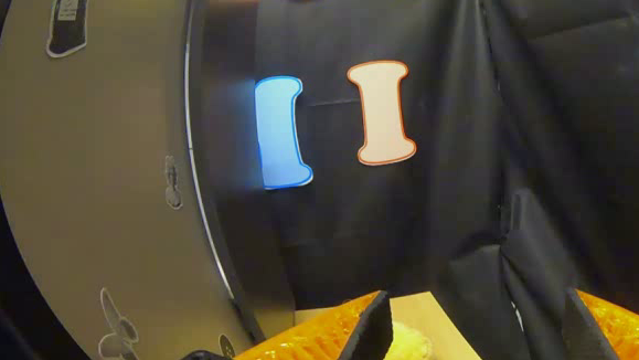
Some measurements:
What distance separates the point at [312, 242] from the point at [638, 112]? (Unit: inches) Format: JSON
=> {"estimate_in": 31.5}
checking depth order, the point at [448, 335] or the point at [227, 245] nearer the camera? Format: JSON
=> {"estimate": "point at [227, 245]"}
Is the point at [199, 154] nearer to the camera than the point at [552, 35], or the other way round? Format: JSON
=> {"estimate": "point at [199, 154]"}
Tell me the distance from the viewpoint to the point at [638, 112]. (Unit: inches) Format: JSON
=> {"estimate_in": 13.7}
